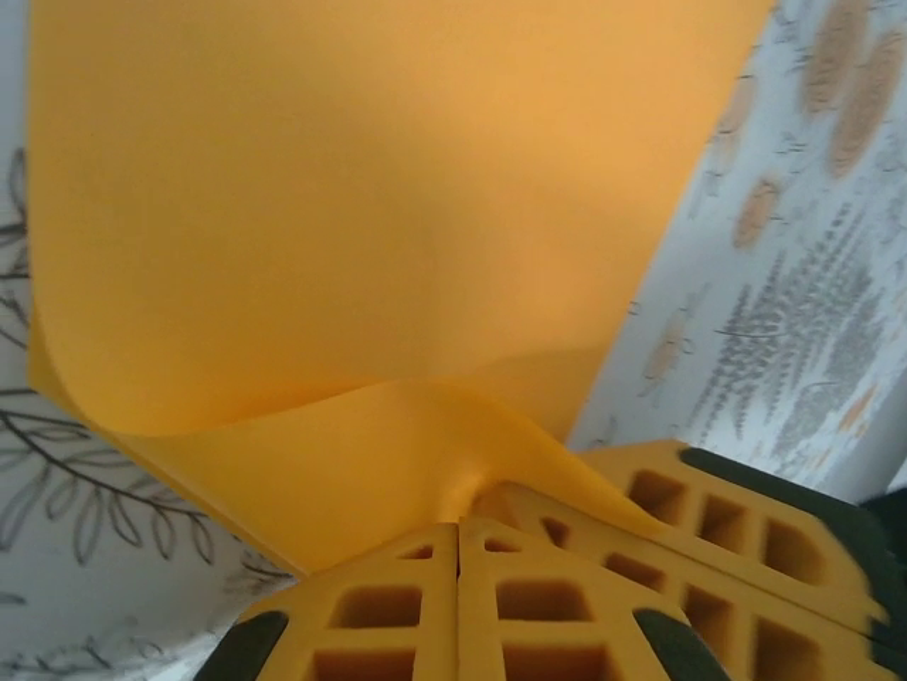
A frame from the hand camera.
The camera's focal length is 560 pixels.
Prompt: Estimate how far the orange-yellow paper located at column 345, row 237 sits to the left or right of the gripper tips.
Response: left by 0.5 in

